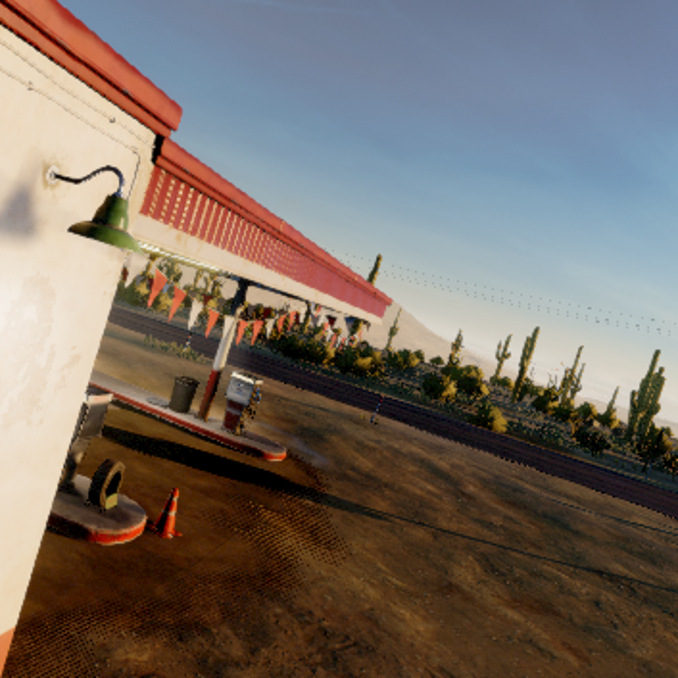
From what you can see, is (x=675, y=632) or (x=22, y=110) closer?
(x=22, y=110)

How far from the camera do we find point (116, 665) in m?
5.83

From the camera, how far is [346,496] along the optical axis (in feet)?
47.2

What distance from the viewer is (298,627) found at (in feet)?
25.9

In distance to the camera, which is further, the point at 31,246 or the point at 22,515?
the point at 22,515

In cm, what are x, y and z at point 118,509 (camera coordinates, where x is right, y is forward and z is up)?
(-331, 879, -252)

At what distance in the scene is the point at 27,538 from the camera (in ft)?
14.6

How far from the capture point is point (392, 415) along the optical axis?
26.9 m

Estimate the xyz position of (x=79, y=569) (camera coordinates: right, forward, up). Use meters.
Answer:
(-3.21, 7.23, -2.82)

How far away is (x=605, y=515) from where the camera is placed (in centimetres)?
2054

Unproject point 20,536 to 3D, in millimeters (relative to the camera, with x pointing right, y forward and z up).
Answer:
(-2394, 4336, -1474)

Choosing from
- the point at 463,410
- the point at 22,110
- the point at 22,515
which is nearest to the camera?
the point at 22,110

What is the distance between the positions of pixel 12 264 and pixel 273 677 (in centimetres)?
531

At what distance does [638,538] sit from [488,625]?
10.6 m

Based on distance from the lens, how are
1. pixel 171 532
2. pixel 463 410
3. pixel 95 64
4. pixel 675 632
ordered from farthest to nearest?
pixel 463 410 → pixel 675 632 → pixel 171 532 → pixel 95 64

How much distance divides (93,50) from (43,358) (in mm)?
2000

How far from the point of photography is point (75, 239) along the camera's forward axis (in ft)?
12.8

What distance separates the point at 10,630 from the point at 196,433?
10806mm

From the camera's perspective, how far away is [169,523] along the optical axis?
9.06m

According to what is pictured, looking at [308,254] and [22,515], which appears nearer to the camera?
[22,515]

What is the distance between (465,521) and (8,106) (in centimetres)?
1434

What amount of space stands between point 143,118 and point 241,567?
687 centimetres

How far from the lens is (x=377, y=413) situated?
1023 inches
